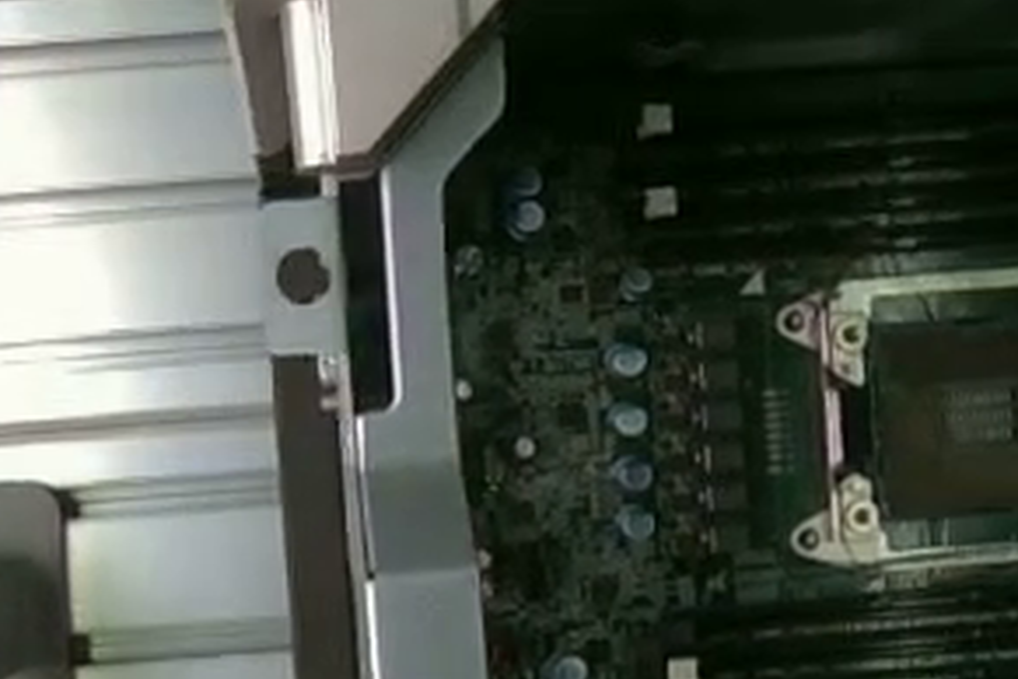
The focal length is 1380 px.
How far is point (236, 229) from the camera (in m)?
0.37
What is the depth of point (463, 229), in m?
0.35
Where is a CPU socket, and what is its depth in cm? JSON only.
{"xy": [977, 407], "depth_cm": 35.4}
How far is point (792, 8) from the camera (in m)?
0.32
